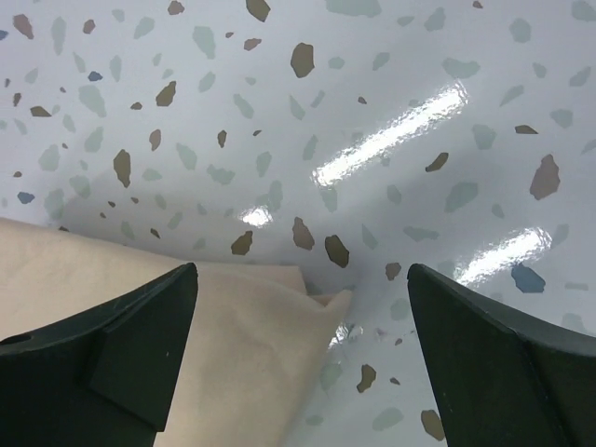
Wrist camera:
1. Point (233, 161) — depth?
1. 22.8 cm
2. 14.5 cm
3. 9.3 cm
1
2. Any idea how far point (321, 224) is from point (121, 285)?
1. 11.2 cm
2. 50.8 cm
3. 23.8 cm
4. 108.4 cm
1
3. Could you work out the distance between point (233, 161) and point (10, 163)?
1. 29.4 cm
2. 18.3 cm
2
4. Report the depth value at point (10, 163).
1. 48.3 cm
2. 27.3 cm
3. 15.4 cm
2
